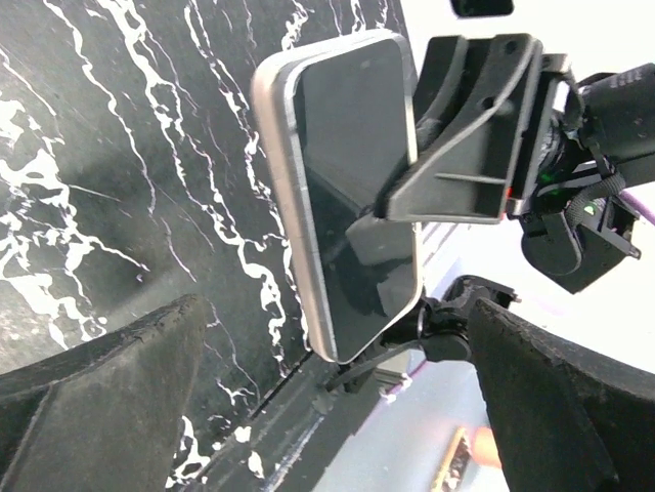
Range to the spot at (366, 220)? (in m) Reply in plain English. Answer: The image puts the spot at (366, 220) at a depth of 0.198 m.
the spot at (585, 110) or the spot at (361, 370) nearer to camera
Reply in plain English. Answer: Between the spot at (585, 110) and the spot at (361, 370), the one closer to the camera is the spot at (585, 110).
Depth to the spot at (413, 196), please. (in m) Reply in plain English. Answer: The distance from the camera to the spot at (413, 196) is 0.207 m.
